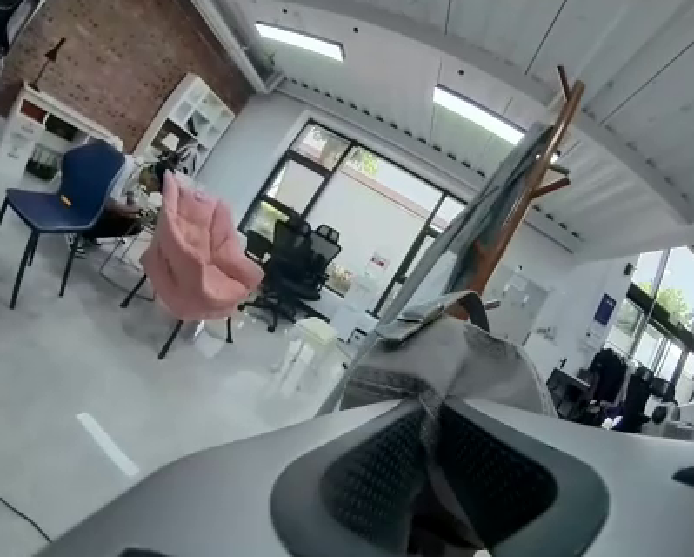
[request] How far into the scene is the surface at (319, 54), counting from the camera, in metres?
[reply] 2.83 m
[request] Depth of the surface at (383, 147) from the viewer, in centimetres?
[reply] 367 cm
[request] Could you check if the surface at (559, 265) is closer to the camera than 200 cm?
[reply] no
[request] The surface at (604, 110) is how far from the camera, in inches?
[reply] 44 in
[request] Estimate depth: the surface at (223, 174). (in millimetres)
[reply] 4145 mm
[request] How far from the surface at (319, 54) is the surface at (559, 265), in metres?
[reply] 4.37 m
